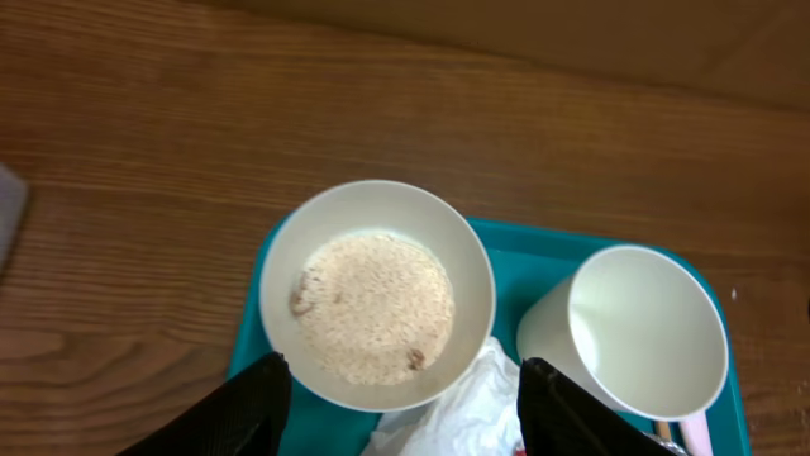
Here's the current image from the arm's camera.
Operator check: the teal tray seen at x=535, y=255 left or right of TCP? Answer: right
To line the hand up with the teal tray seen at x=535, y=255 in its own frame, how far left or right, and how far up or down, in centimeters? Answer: right 9.0 cm / down 6.9 cm
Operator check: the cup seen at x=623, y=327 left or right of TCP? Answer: right
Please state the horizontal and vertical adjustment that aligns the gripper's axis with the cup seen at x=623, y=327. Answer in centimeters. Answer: right 12.1 cm / down 7.7 cm
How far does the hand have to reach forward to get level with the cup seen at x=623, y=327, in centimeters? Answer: 10.9 cm
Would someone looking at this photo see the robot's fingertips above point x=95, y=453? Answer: yes
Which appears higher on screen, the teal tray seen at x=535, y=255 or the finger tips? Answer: the teal tray seen at x=535, y=255
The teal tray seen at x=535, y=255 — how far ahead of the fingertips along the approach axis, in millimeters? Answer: 176 mm
